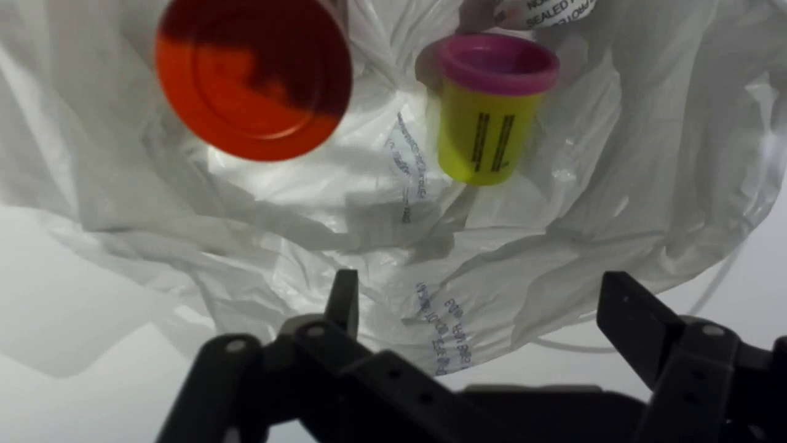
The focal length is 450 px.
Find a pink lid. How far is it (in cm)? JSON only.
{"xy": [502, 80], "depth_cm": 17.3}
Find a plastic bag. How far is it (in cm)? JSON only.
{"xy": [553, 265], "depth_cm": 24.6}
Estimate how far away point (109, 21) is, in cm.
16.0
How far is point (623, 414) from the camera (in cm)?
8.9
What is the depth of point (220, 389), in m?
0.092
